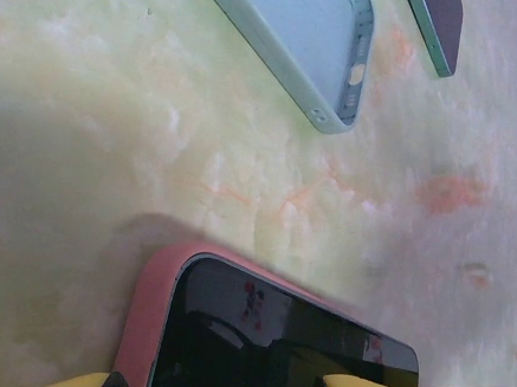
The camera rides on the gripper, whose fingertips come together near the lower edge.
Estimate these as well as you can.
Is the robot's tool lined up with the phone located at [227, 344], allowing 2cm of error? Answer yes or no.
Yes
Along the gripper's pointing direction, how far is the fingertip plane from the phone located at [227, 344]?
~1.7cm
